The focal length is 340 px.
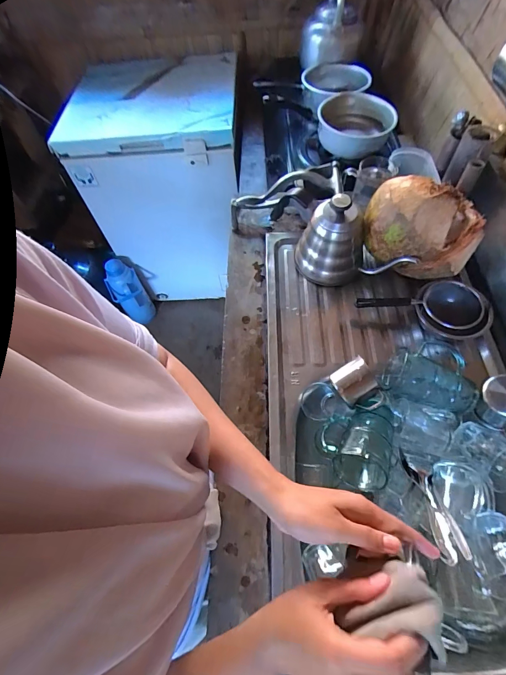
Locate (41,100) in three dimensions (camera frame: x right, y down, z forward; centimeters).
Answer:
(-85.0, -95.3, 136.8)

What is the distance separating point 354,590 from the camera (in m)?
0.28

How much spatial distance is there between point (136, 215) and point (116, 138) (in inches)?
11.92

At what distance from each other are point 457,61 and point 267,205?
629 mm

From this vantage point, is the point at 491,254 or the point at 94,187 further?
the point at 94,187

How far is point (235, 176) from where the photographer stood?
3.811ft

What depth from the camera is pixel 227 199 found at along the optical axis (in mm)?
1249

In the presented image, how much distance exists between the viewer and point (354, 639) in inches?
9.90

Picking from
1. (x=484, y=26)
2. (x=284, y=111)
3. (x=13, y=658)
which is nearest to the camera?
(x=13, y=658)

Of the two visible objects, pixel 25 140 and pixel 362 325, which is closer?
pixel 362 325

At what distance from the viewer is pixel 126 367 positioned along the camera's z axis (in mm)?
257

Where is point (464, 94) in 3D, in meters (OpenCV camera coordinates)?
(0.513, -0.588, 0.824)

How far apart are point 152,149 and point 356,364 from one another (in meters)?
1.01

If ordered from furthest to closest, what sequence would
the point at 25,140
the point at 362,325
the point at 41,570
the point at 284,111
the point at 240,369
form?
1. the point at 25,140
2. the point at 284,111
3. the point at 362,325
4. the point at 240,369
5. the point at 41,570

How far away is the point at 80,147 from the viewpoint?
111.2 cm

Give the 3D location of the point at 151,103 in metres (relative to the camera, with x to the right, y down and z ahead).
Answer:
(-0.357, -0.825, 1.196)

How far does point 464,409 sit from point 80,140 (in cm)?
128.7

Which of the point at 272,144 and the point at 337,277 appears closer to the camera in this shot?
the point at 337,277

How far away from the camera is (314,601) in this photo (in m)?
0.28

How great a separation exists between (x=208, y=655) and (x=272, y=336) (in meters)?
0.45

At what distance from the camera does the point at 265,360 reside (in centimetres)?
60.5

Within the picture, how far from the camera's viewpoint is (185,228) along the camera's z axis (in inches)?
55.21

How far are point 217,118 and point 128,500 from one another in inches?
46.29
